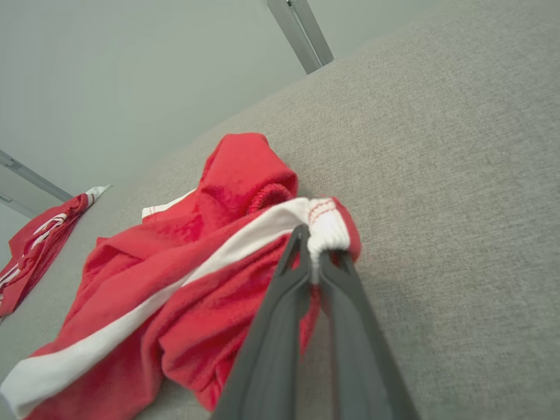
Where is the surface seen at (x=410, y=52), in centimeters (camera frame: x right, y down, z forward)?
(12.2, -14.8, 25.6)

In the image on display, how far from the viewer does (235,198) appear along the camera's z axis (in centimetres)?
18.2

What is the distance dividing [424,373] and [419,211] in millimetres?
80

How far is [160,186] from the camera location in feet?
1.298

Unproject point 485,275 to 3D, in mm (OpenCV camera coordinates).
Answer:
(93, 29, 121)

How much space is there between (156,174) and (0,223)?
81.2cm

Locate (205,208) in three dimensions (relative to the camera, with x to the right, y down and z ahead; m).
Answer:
(-0.046, -0.001, 0.185)

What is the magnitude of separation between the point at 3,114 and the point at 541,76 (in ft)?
3.839

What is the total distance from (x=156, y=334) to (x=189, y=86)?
0.724 metres

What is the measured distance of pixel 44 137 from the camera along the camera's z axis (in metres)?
0.889

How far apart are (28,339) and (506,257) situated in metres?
0.499

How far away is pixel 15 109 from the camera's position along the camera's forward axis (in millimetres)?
821

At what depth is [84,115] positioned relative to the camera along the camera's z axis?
2.701 feet

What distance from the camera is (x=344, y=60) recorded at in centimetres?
33.6

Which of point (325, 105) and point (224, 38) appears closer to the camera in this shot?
point (325, 105)

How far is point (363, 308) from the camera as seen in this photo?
67 mm

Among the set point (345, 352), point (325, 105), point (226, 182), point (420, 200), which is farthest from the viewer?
point (325, 105)

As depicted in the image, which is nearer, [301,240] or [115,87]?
[301,240]

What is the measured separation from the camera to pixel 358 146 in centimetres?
21.3

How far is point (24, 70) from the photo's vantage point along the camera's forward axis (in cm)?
73.7

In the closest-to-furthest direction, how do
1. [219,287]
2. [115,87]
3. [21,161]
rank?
[219,287] → [115,87] → [21,161]

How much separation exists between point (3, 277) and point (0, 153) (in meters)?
0.653

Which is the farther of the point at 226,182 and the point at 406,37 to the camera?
the point at 406,37
